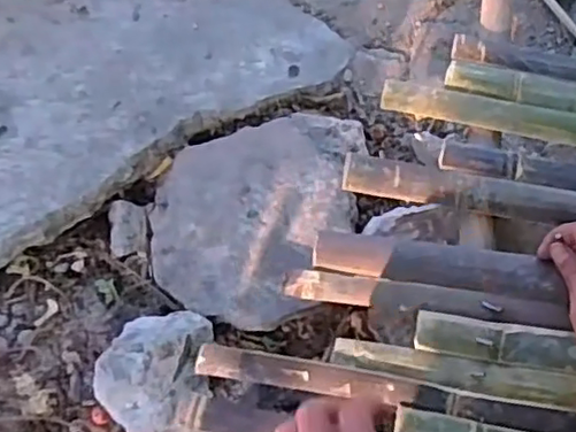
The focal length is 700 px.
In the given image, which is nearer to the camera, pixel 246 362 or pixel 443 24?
pixel 246 362

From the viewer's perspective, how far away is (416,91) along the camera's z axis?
2.057 feet

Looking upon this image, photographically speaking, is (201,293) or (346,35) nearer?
(201,293)

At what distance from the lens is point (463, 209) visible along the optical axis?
60.1cm

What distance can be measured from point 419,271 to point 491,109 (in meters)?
0.165

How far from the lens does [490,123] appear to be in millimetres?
614

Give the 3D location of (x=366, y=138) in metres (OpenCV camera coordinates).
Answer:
(0.080, -0.079, 0.698)

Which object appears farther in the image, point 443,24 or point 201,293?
point 443,24

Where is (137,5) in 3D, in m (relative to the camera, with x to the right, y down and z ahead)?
(-0.170, -0.244, 0.814)

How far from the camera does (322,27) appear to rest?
784mm

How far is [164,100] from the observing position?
0.736 metres

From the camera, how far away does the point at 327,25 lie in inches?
30.85

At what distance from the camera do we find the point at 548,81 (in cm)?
62.2

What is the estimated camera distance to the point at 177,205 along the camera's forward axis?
701 millimetres

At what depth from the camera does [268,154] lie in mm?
697

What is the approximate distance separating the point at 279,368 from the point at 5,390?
0.236 m

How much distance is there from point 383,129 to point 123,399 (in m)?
0.342

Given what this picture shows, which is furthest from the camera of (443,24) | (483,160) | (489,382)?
(443,24)

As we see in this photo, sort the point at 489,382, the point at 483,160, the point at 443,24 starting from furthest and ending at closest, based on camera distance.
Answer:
the point at 443,24
the point at 483,160
the point at 489,382

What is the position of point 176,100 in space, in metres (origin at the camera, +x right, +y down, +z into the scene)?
(-0.112, -0.121, 0.735)

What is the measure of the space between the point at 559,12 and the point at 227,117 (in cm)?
39.7

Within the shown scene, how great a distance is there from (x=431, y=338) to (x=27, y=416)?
34.3cm

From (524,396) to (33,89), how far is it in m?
0.561
